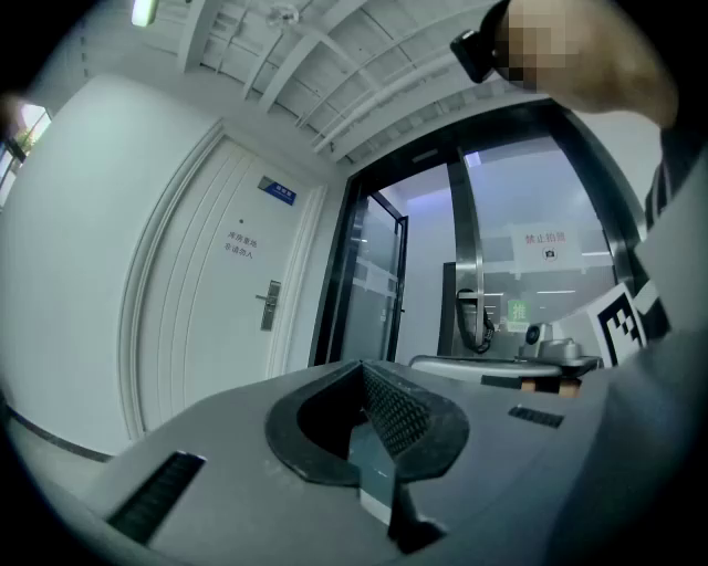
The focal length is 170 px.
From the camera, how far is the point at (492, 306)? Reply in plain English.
The point at (492, 306) appears at a camera distance of 0.55 m.
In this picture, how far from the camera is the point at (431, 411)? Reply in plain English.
The point at (431, 411) sits 0.05 m from the camera.
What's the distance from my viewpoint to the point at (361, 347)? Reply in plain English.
The point at (361, 347) appears at a camera distance of 1.33 m.
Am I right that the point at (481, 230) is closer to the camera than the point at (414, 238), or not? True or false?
true
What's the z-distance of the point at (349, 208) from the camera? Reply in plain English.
By my estimate, the point at (349, 208) is 1.52 m from the camera.
